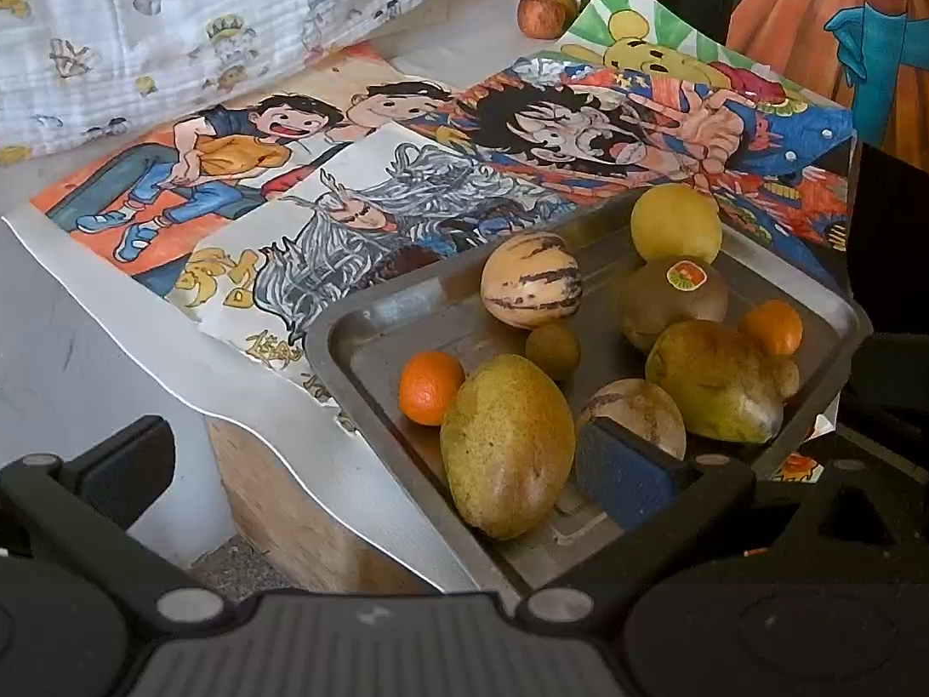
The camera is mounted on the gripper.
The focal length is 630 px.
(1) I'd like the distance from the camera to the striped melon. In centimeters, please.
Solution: About 30.5 centimetres.
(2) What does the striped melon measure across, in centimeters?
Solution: About 5.3 centimetres.
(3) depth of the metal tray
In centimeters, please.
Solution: About 32.3 centimetres.
